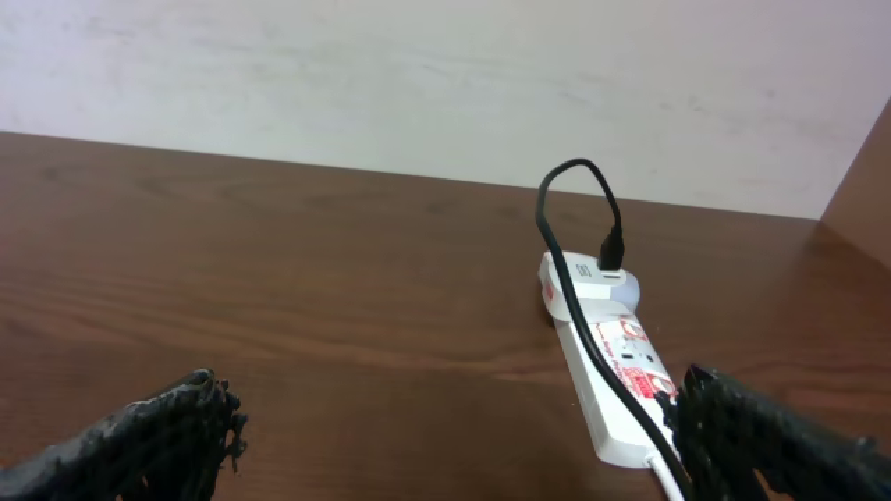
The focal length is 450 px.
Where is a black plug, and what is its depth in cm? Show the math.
Pixel: (614, 244)
Edges: (611, 228), (611, 270)
Size in the image = 270 − 228 = 42 px
Real size ≈ 3.3 cm
Depth = focal length × real size ÷ size in the image = 450 × 3.3 ÷ 42 = 35.4 cm
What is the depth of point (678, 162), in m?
0.606
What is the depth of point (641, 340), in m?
0.321
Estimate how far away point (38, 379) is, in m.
0.287
